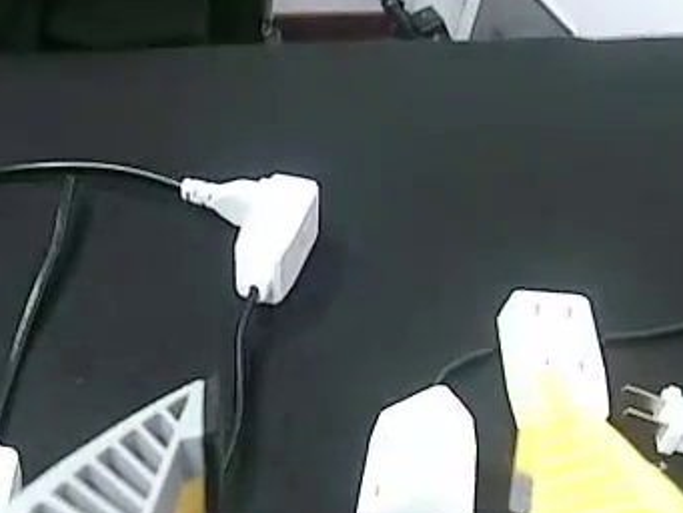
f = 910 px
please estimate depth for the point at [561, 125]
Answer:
It's roughly 453 millimeters from the lens.
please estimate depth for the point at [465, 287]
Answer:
It's roughly 364 millimeters from the lens.
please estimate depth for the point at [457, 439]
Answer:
It's roughly 286 millimeters from the lens.
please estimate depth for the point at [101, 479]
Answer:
It's roughly 99 millimeters from the lens.
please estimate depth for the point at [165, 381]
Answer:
It's roughly 310 millimeters from the lens.
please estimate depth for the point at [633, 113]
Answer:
It's roughly 469 millimeters from the lens.
